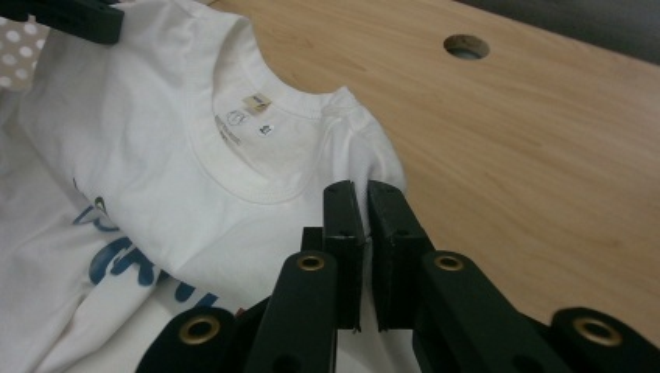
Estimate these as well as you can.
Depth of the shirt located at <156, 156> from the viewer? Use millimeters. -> 193
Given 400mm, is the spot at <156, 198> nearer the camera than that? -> yep
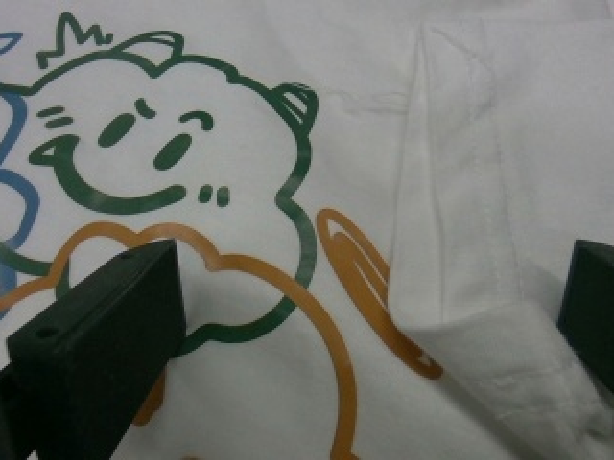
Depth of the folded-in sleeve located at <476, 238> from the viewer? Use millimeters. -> 96
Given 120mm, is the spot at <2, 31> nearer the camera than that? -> nope
